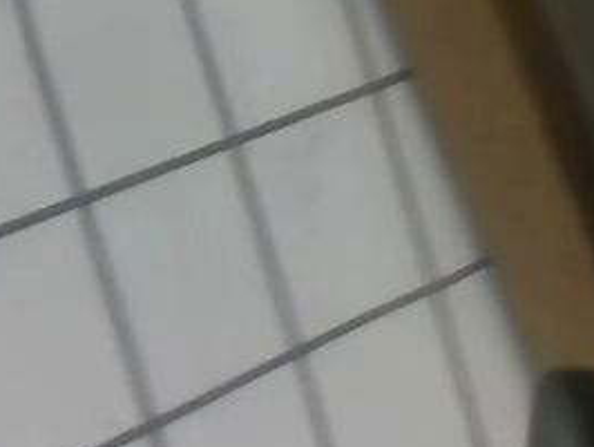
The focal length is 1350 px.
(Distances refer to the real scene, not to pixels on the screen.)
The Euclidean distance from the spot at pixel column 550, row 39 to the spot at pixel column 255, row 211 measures 71 mm.
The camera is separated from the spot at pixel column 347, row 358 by 307 mm.
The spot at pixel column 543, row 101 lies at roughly 296 mm from the camera.
